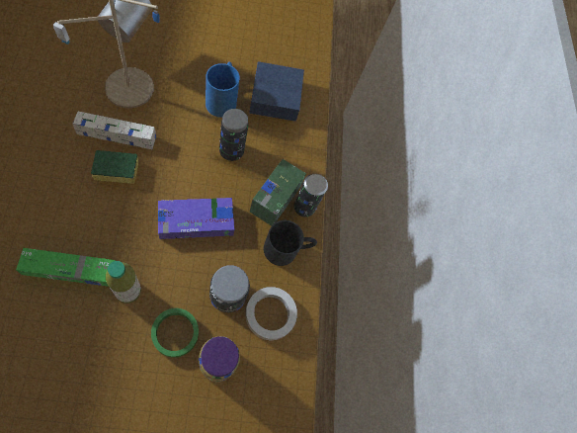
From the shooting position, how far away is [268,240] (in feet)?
3.45

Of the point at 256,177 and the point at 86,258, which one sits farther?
the point at 256,177

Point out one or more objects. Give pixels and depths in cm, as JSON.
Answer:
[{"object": "box", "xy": [277, 91], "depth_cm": 123.5}, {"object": "bottle", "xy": [123, 282], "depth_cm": 91.1}, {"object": "sponge", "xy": [115, 166], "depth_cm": 110.4}, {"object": "jar", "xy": [229, 289], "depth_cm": 97.9}]

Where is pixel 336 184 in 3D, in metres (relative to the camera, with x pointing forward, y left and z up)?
(2.286, -0.221, 0.150)

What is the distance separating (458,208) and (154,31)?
36.12 inches

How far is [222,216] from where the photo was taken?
109.9cm

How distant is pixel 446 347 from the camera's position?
43.03 inches

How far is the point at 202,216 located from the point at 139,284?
197 mm

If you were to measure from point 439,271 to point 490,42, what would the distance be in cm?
51.9

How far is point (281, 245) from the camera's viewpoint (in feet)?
3.72

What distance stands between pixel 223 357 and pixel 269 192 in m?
0.37

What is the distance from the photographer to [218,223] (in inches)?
42.94

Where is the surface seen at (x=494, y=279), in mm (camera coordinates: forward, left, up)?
(938, -380, -115)

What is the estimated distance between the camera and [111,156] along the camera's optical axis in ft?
3.65

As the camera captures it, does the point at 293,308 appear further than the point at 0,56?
No

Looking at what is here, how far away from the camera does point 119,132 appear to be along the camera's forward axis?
112.4cm

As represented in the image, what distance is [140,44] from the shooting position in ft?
4.22
